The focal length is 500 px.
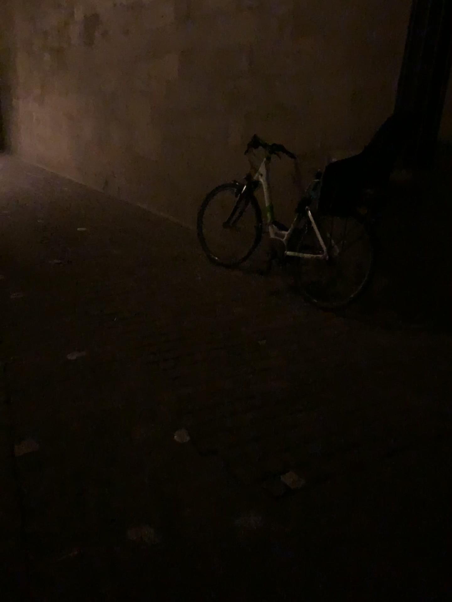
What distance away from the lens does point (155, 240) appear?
4969mm

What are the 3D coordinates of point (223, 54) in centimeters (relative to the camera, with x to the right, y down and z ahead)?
(-1, -227, 472)

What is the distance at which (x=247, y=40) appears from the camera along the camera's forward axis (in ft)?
14.5

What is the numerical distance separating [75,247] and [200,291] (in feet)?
5.28

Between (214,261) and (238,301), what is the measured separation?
86 centimetres

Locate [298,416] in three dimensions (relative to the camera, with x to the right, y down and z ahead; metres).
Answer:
(0.34, 0.56, 2.29)

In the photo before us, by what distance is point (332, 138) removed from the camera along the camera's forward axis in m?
3.82

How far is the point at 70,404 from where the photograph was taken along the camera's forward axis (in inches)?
92.2

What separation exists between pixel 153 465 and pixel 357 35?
3.15m

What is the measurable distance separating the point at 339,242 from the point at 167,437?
7.18ft

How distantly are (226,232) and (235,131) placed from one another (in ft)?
3.41

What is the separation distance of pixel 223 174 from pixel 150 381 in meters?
2.92

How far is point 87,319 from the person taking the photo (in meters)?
3.23

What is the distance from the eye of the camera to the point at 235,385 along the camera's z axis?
2531mm

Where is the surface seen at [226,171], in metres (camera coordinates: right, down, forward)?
(0.01, -1.21, 4.91)

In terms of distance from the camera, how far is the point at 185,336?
3.04 m

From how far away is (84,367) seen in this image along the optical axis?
267 centimetres

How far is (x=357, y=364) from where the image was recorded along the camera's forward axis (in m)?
2.75
